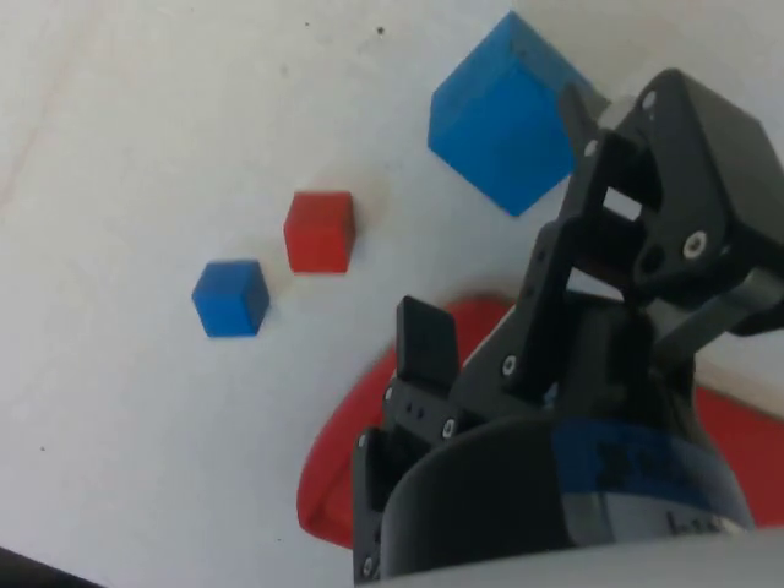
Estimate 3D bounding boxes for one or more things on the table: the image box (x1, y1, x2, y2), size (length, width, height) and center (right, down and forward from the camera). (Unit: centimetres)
blue cube: [429, 12, 593, 216]; [5.1, 5.0, 5.0]; [4.9, -7.6, 30.6] cm
red cube: [284, 192, 355, 273]; [3.1, 2.8, 3.0]; [-3.4, -3.2, 36.5] cm
blue cube: [192, 260, 270, 337]; [2.9, 2.9, 3.0]; [-8.4, 0.1, 39.9] cm

